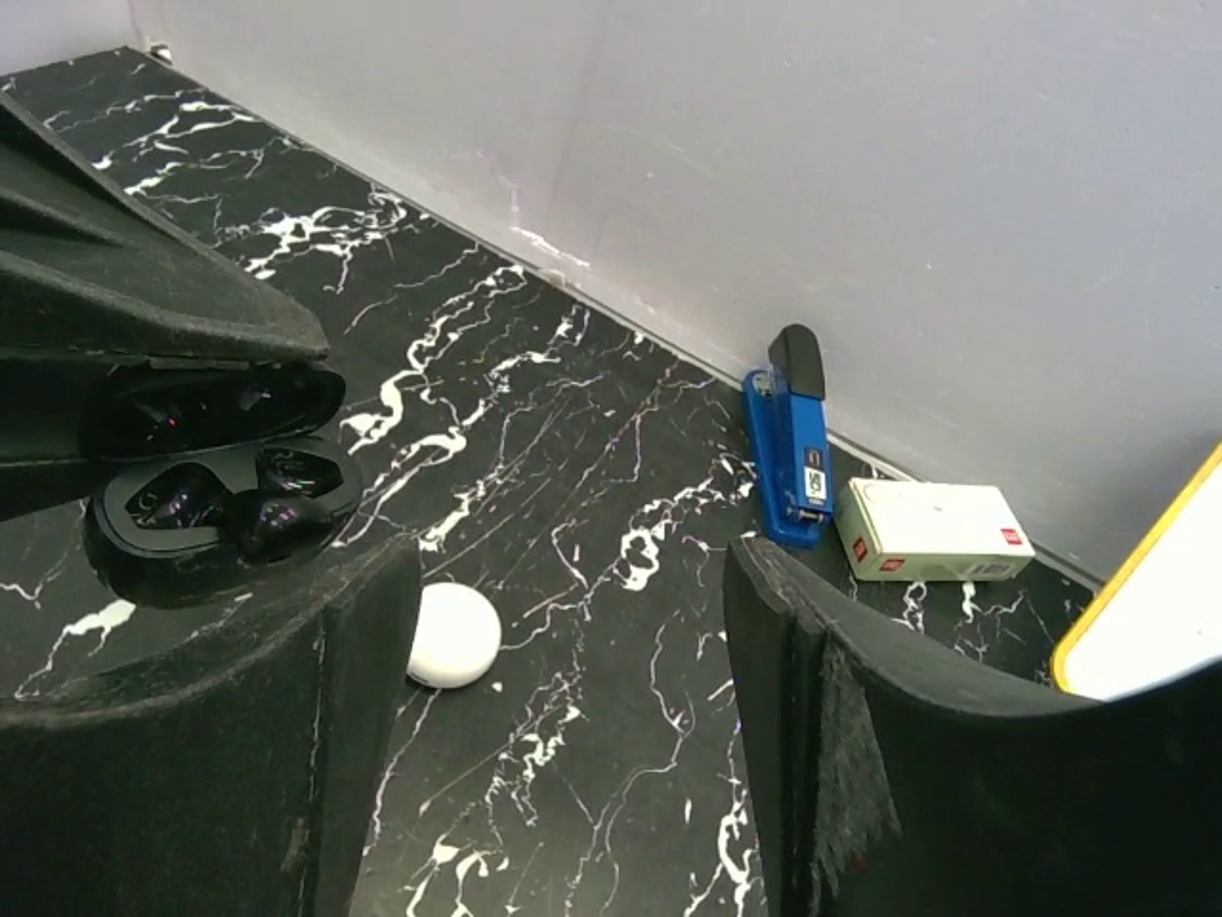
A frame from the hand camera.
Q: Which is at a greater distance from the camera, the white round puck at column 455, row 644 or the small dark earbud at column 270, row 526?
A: white round puck
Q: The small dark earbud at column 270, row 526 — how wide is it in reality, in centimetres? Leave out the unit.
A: 1.2
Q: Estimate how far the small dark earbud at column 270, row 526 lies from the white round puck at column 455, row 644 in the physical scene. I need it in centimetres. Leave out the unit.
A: 20.9
